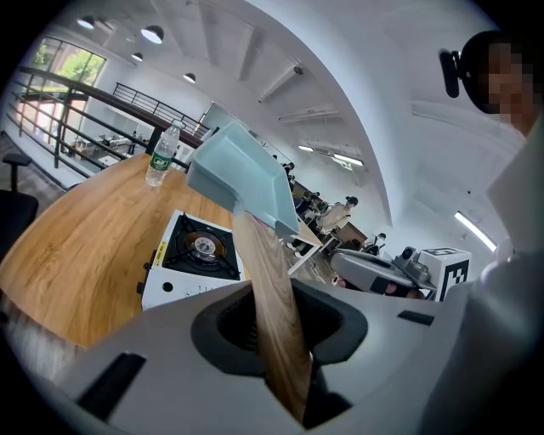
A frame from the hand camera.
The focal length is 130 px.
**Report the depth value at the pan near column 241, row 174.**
Around 19.5 cm.

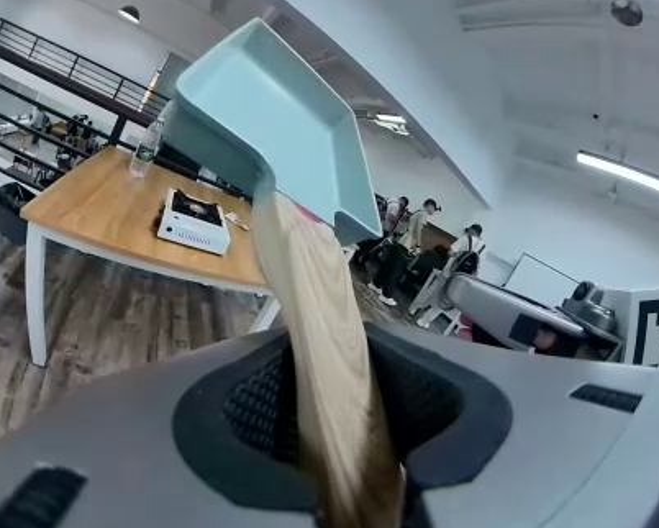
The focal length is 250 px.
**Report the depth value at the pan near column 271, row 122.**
Around 18.4 cm.

